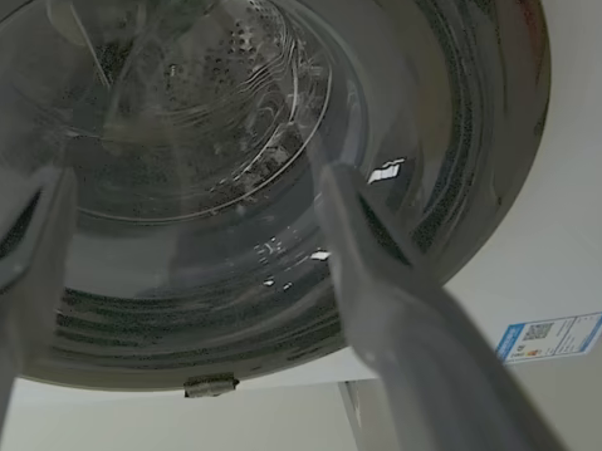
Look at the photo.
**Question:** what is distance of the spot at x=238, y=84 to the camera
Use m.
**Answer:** 0.452 m

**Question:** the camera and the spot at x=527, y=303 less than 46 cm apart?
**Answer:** no

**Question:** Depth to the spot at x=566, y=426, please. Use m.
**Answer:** 0.797 m

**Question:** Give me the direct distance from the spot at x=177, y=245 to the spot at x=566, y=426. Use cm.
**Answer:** 52.2 cm

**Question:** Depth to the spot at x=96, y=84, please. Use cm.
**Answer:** 41.5 cm

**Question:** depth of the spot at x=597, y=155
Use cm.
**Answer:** 52.9 cm

